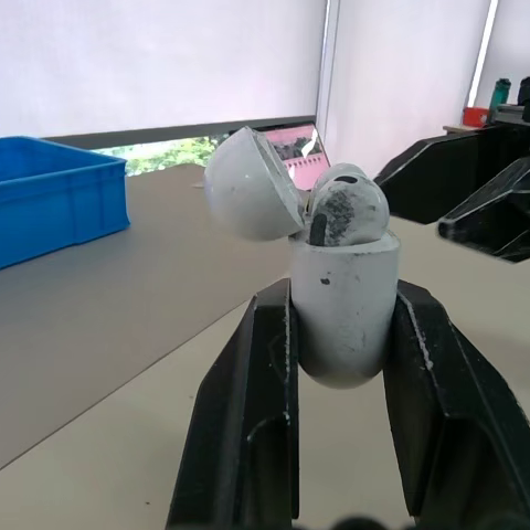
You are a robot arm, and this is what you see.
In a horizontally mirrored copy of this shot, the earbuds at (348, 209) sits on which side of the lid, left or right? -> left
To stop the earbuds at (348, 209) from being pushed sideways into the lid, which side of the earbuds at (348, 209) should a stopper go on, left or right, as the camera sees it? -> left
